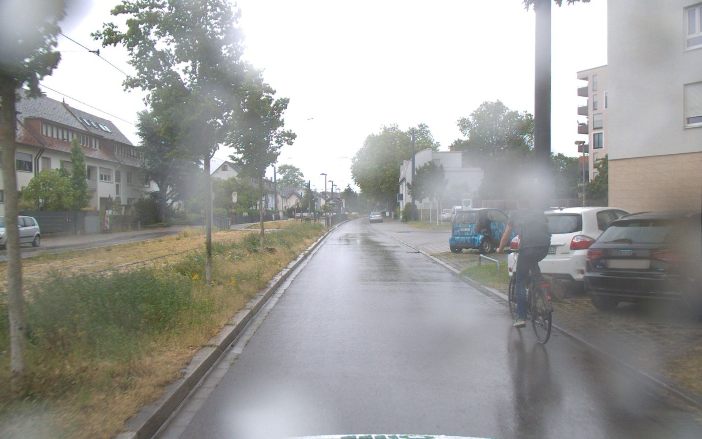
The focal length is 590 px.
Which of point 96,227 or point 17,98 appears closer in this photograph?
point 17,98

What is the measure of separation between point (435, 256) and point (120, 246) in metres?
15.2

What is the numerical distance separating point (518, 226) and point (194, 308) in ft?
14.0

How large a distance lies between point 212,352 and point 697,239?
6374 millimetres

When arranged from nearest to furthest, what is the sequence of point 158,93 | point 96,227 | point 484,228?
point 158,93
point 484,228
point 96,227

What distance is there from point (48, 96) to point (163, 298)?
3.74 meters

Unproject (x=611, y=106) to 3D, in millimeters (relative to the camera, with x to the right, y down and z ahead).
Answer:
(10298, -4209, 23872)

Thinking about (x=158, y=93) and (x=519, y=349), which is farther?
(x=158, y=93)

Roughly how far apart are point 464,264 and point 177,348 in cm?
1199

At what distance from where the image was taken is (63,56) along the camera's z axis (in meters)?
4.29

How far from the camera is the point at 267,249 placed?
686 inches

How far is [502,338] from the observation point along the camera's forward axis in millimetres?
7179

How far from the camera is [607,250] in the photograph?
330 inches

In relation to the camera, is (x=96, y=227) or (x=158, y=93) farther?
(x=96, y=227)

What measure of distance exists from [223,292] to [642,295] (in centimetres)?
635

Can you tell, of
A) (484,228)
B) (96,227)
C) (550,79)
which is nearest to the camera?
(550,79)

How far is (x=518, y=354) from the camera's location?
263 inches

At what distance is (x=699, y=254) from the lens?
7.78m

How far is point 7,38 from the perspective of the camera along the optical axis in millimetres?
4177

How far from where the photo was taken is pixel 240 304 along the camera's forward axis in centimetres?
846

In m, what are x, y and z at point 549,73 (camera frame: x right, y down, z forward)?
(4.90, -3.44, 14.99)

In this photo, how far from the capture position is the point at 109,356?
5405mm

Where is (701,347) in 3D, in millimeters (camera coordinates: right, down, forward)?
(3793, 1377, 6490)
